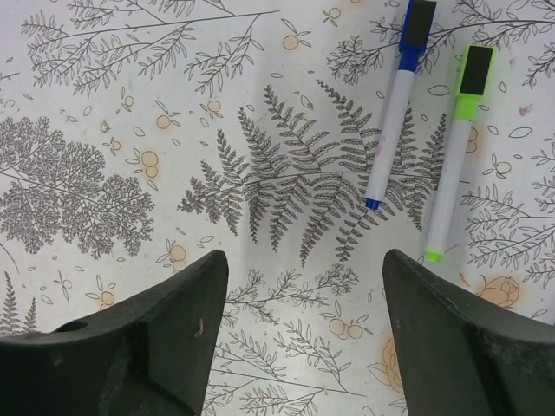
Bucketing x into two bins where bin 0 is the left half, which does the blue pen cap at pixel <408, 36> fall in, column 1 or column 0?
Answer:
Column 1.
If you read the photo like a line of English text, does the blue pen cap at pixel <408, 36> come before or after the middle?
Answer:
After.
